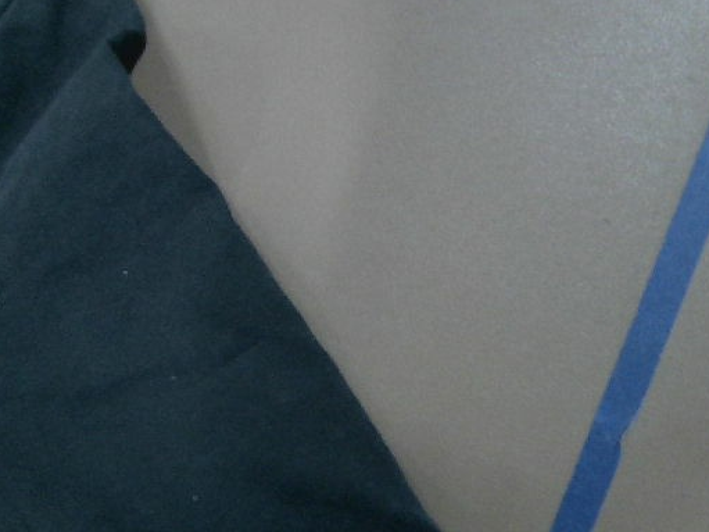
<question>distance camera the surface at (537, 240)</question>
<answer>Approx. 17.3 cm.</answer>
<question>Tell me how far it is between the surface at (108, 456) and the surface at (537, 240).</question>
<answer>Approx. 13.6 cm.</answer>
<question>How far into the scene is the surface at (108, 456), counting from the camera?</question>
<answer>Approx. 18.7 cm.</answer>
